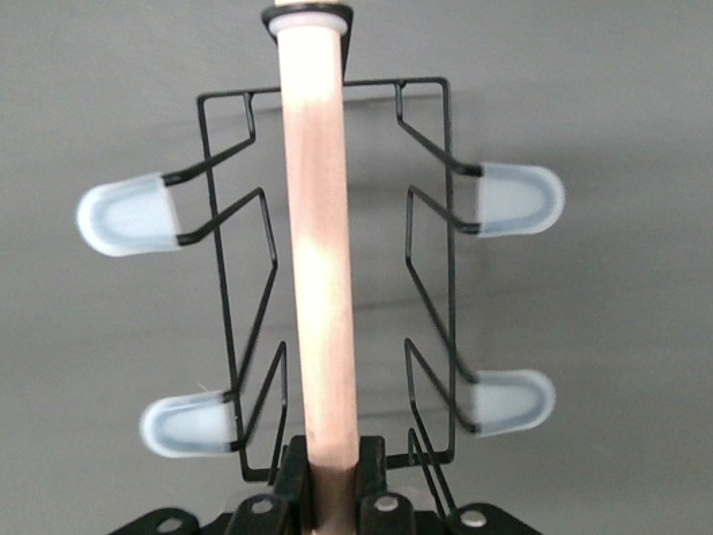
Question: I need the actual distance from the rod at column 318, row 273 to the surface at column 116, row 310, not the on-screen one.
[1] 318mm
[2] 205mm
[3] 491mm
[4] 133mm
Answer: [1] 318mm

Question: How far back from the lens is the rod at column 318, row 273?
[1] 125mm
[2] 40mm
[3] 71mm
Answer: [1] 125mm

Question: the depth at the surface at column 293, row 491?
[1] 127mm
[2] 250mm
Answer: [1] 127mm

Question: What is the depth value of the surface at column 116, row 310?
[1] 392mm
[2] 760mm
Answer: [1] 392mm

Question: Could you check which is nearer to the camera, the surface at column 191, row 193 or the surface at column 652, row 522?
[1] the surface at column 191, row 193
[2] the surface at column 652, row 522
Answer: [1] the surface at column 191, row 193

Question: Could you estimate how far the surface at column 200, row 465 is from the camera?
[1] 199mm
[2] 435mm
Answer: [2] 435mm

